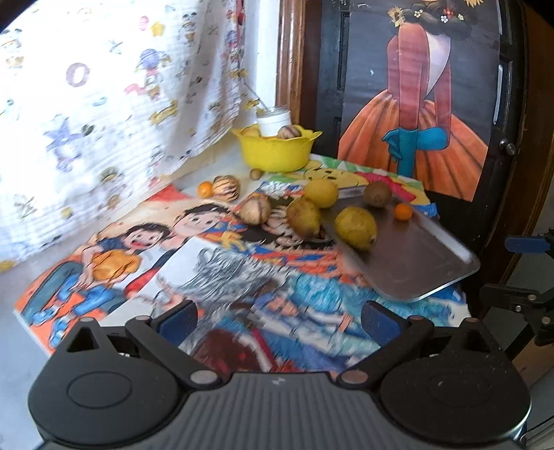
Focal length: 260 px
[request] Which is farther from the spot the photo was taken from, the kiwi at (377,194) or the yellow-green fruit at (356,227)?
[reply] The kiwi is further away.
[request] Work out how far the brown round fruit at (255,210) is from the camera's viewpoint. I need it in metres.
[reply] That's 0.39 m.
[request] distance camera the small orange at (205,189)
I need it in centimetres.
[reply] The small orange at (205,189) sits about 47 cm away.
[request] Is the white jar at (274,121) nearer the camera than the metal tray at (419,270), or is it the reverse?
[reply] The metal tray.
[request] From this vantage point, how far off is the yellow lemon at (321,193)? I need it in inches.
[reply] It's about 17 in away.
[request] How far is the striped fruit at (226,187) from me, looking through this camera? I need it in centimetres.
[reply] I'd say 44 cm.
